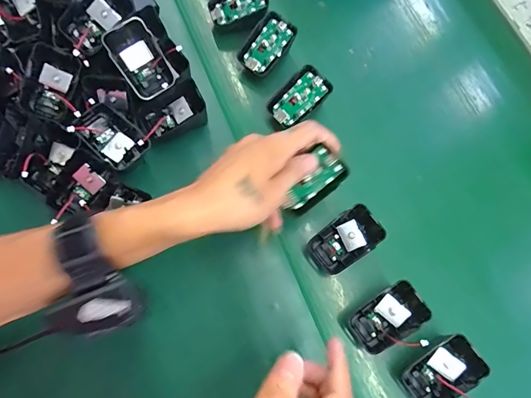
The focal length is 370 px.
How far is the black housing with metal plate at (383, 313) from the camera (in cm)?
35.1
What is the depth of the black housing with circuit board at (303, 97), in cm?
40.4
